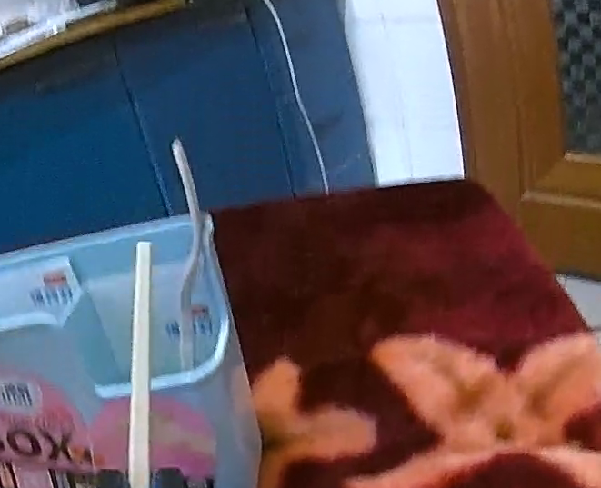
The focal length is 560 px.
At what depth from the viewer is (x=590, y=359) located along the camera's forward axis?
0.263 meters

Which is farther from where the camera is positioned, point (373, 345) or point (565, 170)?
point (565, 170)

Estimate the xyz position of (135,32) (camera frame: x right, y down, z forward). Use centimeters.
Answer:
(-27.6, -39.8, 94.5)

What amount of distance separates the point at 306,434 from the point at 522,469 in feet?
0.353

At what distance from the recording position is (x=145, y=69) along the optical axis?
972mm

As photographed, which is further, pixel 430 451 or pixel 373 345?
pixel 373 345

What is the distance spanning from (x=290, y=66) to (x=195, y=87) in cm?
31.0

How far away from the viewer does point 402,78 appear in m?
1.497

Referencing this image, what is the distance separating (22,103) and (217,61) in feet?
1.483

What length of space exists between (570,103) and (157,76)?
0.927 metres

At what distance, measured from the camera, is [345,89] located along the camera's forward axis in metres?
1.512

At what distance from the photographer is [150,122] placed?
39.21 inches

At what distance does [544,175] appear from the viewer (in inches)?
51.30

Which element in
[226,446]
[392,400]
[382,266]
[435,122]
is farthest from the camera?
[435,122]

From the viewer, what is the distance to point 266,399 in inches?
10.85

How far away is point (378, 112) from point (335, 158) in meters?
0.228

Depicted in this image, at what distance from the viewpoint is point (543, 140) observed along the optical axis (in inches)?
49.66

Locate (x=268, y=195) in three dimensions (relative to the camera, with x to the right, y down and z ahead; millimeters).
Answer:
(-71, -110, 1291)

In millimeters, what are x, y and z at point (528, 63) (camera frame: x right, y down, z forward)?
(557, -431, 1192)

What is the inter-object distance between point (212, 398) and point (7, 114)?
74.8 centimetres

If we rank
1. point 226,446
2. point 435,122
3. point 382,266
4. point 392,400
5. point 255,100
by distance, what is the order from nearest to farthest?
point 226,446
point 392,400
point 382,266
point 255,100
point 435,122

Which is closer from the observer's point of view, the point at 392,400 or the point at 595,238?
the point at 392,400

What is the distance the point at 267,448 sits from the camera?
0.263m
